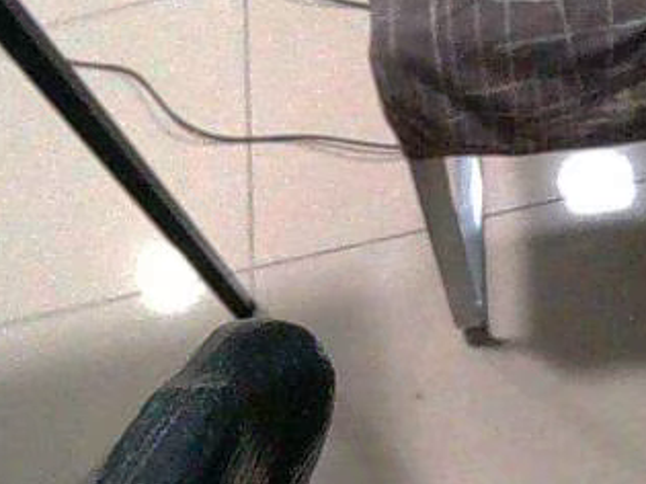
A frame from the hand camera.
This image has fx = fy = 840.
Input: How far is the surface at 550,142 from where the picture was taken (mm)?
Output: The camera is 585 mm from the surface at 550,142.
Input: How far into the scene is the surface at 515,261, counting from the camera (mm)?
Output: Its depth is about 906 mm.
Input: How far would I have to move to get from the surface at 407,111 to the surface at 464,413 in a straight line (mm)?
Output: It comes to 378 mm.
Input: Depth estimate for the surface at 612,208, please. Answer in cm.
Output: Approximately 90.5 cm.
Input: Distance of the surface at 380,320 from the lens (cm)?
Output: Roughly 91.8 cm.
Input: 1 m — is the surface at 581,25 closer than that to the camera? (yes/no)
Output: Yes.
